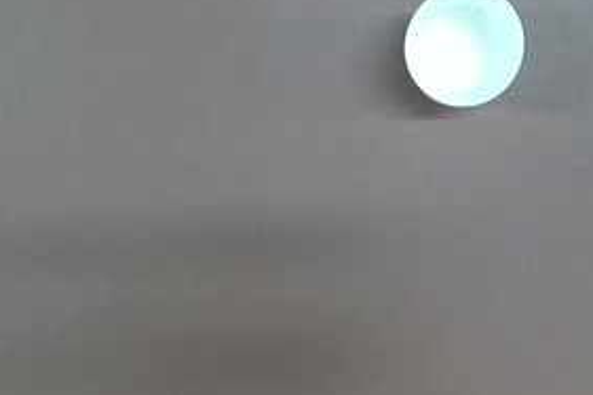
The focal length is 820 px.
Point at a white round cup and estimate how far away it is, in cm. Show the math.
Location: (465, 34)
Edges: (406, 46), (522, 46)
Apparent span = 522 - 406 = 116 px
Physical span ≈ 7.7 cm
Distance = focal length · physical span / apparent span = 820 · 7.7 / 116 = 54.4 cm
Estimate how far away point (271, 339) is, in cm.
64.0
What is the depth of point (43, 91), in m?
0.611
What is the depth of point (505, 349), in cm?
63.7
